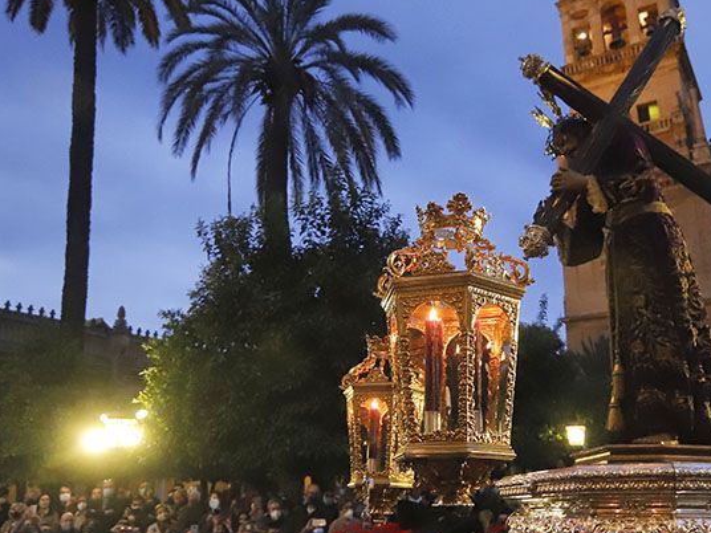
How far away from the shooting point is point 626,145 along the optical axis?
23.3ft

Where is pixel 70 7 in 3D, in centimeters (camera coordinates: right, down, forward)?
(-897, -831, 2494)

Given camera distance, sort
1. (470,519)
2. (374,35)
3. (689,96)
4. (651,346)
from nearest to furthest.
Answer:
(470,519), (651,346), (374,35), (689,96)

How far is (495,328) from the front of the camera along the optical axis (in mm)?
5443

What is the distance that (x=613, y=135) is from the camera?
6982mm

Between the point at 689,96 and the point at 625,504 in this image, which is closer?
the point at 625,504

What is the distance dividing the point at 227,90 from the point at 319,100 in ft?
10.2

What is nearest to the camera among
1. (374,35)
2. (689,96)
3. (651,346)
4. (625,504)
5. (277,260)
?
(625,504)

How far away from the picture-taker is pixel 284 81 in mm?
25893

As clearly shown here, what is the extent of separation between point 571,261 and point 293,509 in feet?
43.0

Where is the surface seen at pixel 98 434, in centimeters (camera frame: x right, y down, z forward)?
(-462, 308, 1409)

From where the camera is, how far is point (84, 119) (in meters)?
23.9

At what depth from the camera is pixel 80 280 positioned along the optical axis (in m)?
23.3

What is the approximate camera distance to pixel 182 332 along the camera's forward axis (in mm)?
21881

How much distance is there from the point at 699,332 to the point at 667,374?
0.68 m

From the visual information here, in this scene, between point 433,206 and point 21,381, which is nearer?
point 433,206

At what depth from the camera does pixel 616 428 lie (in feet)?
21.1

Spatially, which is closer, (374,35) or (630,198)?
(630,198)

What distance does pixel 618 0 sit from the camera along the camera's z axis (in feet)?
123

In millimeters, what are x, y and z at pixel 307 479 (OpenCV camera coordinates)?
(-1079, 5108, 17884)

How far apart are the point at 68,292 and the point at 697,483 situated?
21.2m

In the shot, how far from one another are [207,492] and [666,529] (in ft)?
63.6

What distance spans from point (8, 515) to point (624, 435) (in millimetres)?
20038
